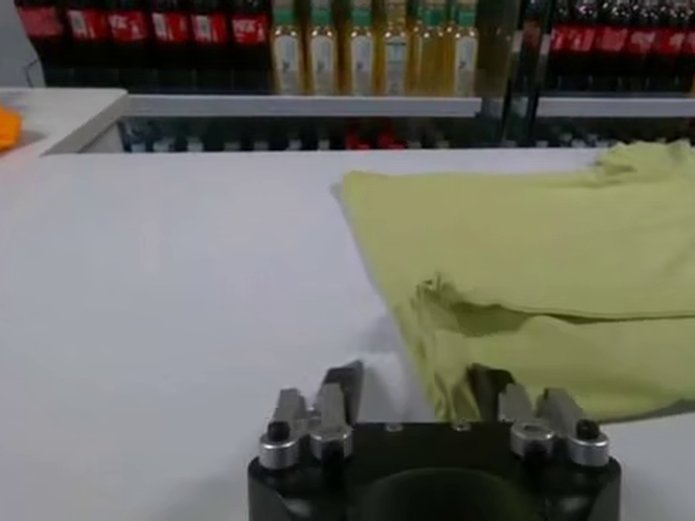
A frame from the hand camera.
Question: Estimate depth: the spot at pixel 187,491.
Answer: 19 cm.

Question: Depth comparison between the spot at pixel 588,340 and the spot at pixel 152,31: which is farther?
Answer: The spot at pixel 152,31.

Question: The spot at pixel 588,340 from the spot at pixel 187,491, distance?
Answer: 21 cm.

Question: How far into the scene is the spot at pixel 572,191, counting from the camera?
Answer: 41 cm.

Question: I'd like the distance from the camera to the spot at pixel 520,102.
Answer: 90 cm.

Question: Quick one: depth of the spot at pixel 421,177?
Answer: 43 cm.

